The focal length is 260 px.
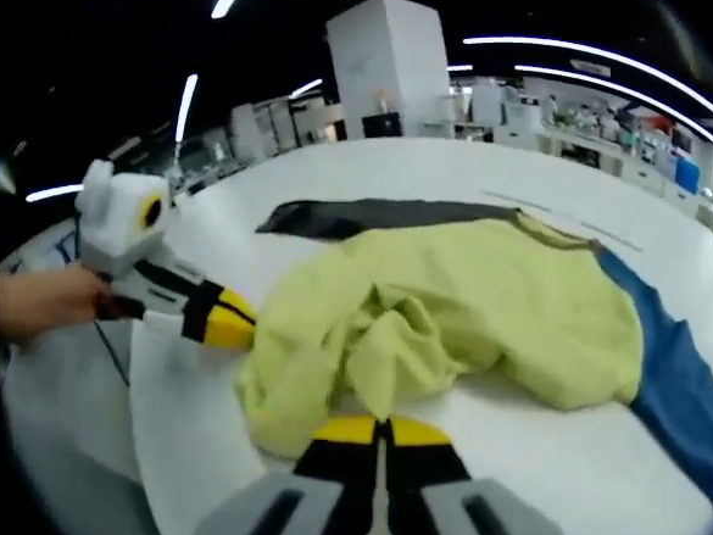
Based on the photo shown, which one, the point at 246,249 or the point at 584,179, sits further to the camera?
the point at 584,179

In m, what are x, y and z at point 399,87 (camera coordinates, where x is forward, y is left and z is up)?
(2.233, -0.402, 1.952)

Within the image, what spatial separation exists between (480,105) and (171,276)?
2.530 meters

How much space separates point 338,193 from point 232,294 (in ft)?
1.112

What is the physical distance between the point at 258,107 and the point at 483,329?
5.897 meters

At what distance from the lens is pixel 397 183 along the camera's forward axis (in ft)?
1.593

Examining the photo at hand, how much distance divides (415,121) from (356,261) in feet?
9.195

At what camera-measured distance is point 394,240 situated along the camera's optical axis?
259mm

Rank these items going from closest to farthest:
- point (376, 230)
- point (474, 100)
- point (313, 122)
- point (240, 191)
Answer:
point (376, 230) → point (240, 191) → point (474, 100) → point (313, 122)

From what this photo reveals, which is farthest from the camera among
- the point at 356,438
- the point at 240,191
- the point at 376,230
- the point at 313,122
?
the point at 313,122

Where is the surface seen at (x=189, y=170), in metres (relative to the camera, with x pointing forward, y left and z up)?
(4.164, 3.406, 2.063)

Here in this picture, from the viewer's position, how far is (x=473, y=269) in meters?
0.195

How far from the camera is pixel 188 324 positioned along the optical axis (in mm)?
156

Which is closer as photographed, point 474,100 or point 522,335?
point 522,335

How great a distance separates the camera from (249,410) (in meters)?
0.125

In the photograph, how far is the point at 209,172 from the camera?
13.308 ft

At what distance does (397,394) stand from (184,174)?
18.730 ft

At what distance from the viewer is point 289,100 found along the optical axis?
4605 mm

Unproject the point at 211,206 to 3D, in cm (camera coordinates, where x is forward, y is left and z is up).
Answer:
(76.6, 49.8, 21.9)

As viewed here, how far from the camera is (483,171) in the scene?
1.623 ft

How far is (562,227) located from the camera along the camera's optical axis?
0.266 metres

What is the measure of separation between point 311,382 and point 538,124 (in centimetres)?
252.9
